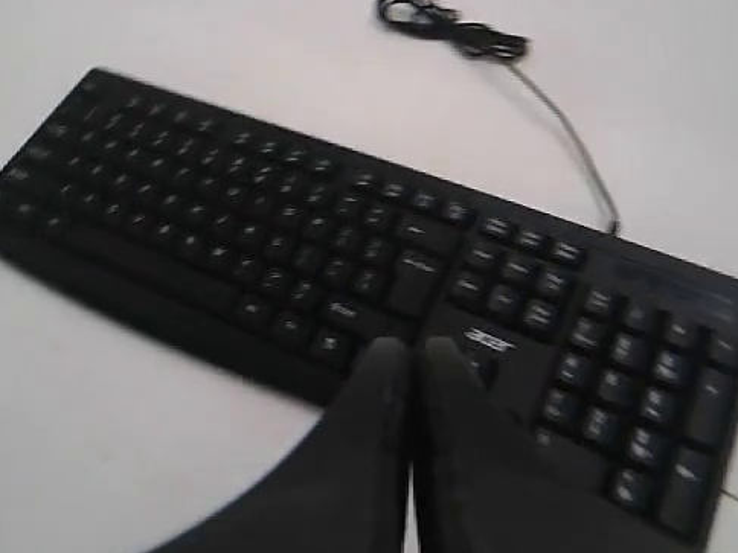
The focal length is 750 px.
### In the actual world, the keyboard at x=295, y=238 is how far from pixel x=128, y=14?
28 centimetres

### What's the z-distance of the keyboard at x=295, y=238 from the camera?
41 centimetres

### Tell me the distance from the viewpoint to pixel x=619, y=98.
45 centimetres

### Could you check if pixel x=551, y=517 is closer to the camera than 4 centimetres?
No

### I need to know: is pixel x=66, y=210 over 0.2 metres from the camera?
Yes

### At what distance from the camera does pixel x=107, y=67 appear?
54 centimetres

